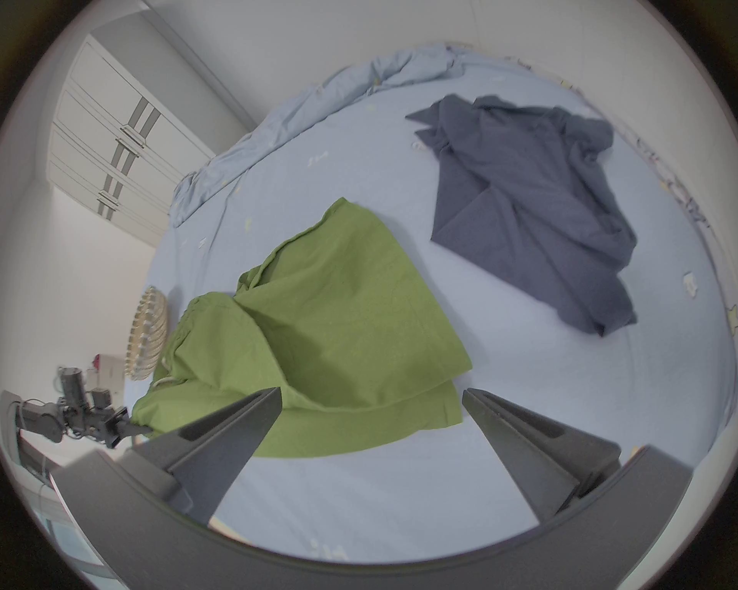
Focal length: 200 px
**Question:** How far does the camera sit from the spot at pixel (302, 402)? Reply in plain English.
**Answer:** It's 15.7 cm away.

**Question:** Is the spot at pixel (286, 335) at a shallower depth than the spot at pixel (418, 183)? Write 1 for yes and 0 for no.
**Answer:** 1

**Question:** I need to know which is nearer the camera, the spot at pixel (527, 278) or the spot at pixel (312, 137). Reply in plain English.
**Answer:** Should be the spot at pixel (527, 278).

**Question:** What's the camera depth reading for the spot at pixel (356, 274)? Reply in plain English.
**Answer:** It's roughly 20.3 cm from the lens.

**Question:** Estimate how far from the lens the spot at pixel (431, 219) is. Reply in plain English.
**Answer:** 21.3 cm, roughly.

